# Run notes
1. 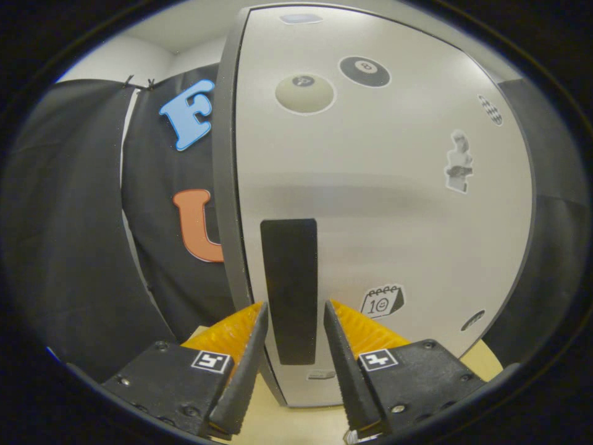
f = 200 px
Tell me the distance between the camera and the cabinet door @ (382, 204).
0.13 m

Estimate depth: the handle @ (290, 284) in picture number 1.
0.14 m

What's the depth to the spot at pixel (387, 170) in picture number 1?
0.12 m

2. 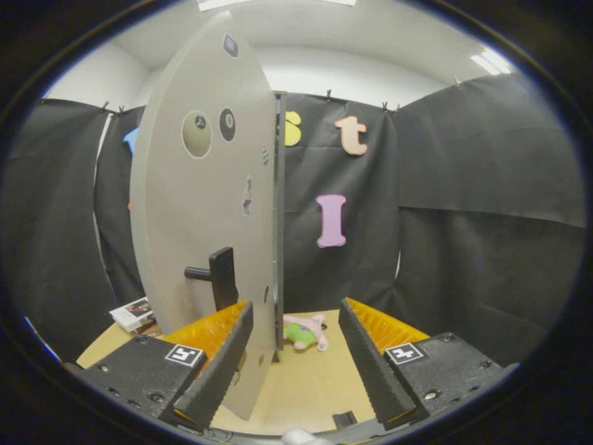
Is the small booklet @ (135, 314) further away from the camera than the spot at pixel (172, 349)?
yes

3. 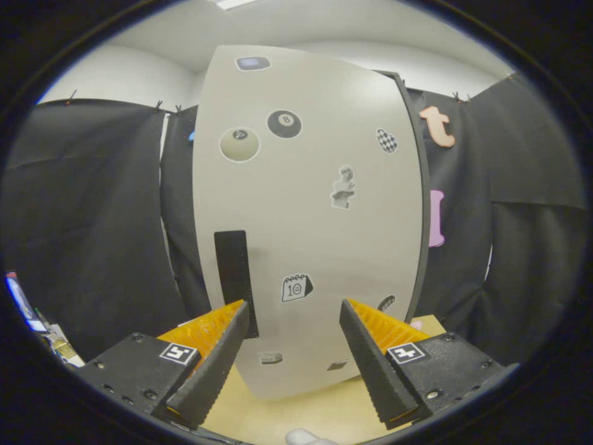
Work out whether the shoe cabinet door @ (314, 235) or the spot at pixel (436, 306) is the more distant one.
the spot at pixel (436, 306)

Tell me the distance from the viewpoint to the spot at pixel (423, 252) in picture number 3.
0.31 m

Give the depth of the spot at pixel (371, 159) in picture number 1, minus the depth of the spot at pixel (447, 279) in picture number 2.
-0.58 m

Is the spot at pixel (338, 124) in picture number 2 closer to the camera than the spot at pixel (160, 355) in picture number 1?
no

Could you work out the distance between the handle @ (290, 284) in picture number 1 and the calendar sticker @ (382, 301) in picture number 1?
0.08 m

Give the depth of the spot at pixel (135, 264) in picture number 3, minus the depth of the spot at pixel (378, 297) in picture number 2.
-0.33 m

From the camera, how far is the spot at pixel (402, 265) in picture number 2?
1.01 m

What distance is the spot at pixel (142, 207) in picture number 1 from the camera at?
0.63 m

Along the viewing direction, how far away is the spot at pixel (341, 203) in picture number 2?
1.00 m

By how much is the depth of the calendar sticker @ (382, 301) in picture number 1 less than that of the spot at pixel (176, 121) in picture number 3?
0.83 m

